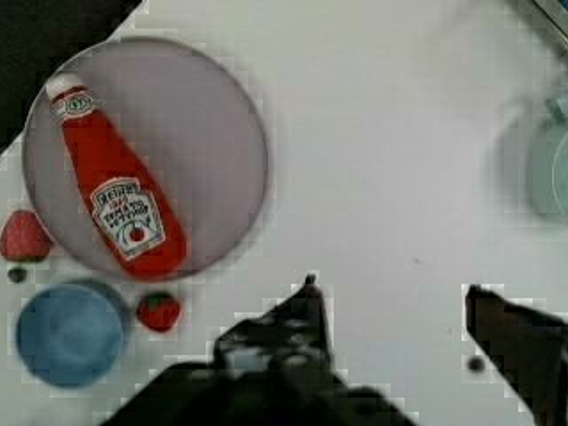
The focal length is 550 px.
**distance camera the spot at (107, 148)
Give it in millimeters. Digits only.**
518

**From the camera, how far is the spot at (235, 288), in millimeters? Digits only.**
588

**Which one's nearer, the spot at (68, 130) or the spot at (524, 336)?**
spot at (524, 336)

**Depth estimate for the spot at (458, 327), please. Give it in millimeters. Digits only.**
588

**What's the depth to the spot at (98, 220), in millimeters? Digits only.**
512

